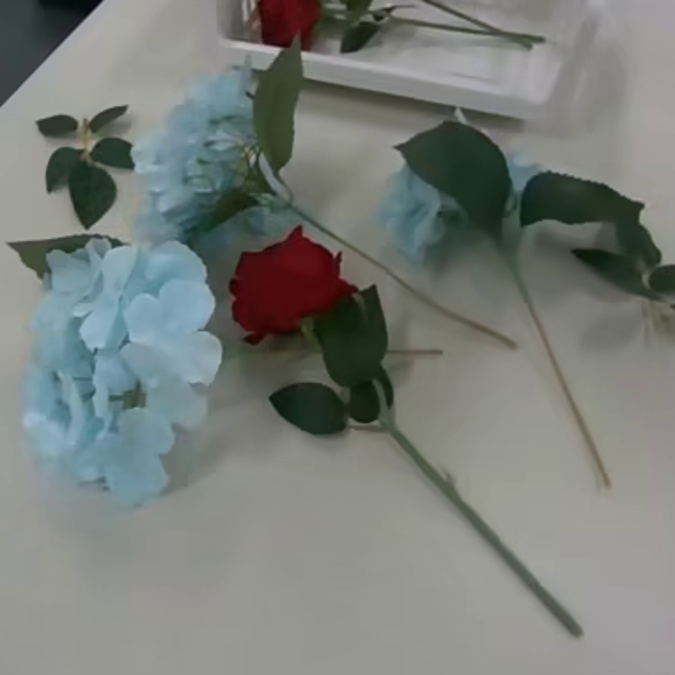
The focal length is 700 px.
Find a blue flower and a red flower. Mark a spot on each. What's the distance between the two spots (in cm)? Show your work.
Blue flower: at (123, 362), depth ≈ 39.4 cm
Red flower: at (289, 286), depth ≈ 46.4 cm
Difference across the image ≈ 10.9 cm
Depth difference = 46.4 − 39.4 = 7.0 cm
Total distance = √(difference across the image² + depth difference²) = √(10.9² + 7.0²) = 13.0 cm
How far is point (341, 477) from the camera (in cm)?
44.7
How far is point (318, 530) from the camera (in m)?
0.426
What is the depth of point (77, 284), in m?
0.430
